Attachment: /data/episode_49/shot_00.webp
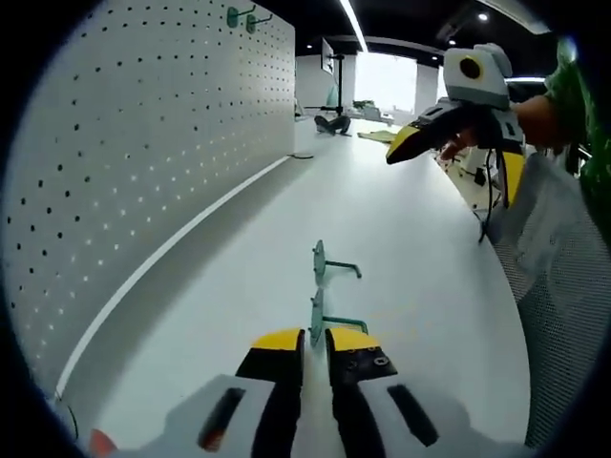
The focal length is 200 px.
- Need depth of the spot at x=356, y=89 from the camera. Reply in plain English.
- I'd estimate 164.2 inches.
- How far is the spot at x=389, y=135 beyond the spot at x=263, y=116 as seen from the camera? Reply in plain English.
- Approximately 20.2 inches.
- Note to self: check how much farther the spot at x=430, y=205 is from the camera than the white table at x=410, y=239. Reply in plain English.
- 2.9 inches, approximately.
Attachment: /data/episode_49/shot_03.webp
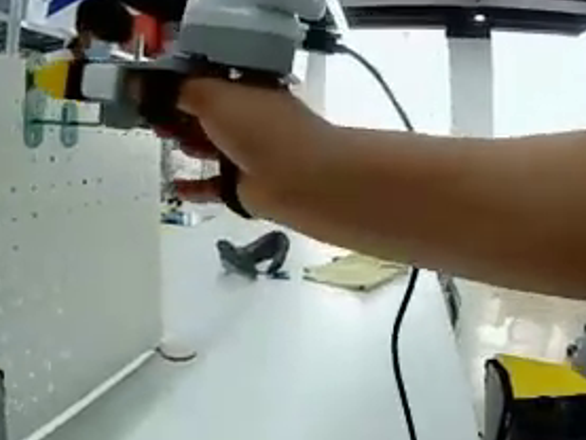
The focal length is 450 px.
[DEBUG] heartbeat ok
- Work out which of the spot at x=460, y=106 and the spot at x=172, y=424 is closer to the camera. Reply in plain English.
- The spot at x=172, y=424 is nearer.
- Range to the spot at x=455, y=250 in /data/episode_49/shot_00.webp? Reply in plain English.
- I'd say 8.3 inches.
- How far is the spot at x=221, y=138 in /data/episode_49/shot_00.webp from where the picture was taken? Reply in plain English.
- It's roughly 10.0 inches from the lens.
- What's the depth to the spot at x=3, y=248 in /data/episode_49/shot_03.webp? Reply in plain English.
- The camera is 12.7 inches from the spot at x=3, y=248 in /data/episode_49/shot_03.webp.
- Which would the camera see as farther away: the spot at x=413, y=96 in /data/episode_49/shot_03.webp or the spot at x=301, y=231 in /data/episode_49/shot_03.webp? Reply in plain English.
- I think the spot at x=413, y=96 in /data/episode_49/shot_03.webp.
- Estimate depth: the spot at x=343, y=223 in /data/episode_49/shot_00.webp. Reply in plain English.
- About 9.9 inches.
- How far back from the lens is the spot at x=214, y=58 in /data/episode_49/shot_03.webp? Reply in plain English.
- The camera is 8.7 inches from the spot at x=214, y=58 in /data/episode_49/shot_03.webp.
